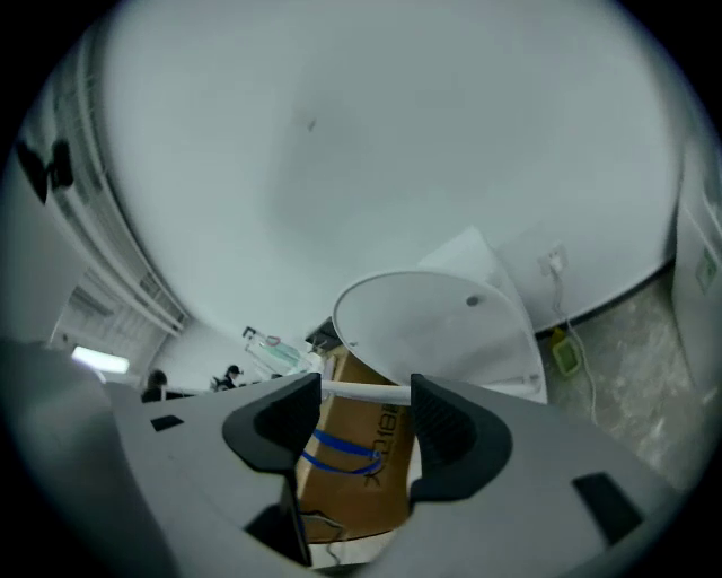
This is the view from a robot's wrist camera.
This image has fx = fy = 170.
Depth-wise, how much farther is pixel [240, 252] than pixel [332, 427] in inches?
about 8.5 inches

Tell me the distance between the camera and pixel [407, 325]. [inches]
about 10.6 inches

What distance separates pixel [395, 178] from the camera in inches?
about 12.2 inches

How far away from the viewer does pixel [386, 222] sit in inches?
about 15.4 inches

